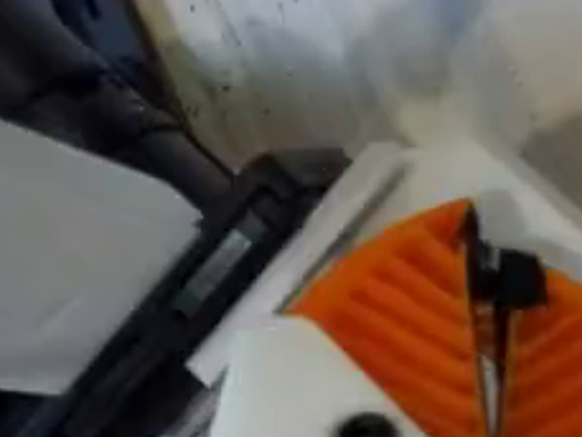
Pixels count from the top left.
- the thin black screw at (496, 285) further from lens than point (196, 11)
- no
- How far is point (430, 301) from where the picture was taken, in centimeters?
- 16.8 cm
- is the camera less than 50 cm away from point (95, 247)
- yes
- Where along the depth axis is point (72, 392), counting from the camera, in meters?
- 0.239 m
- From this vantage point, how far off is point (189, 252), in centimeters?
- 22.7 cm
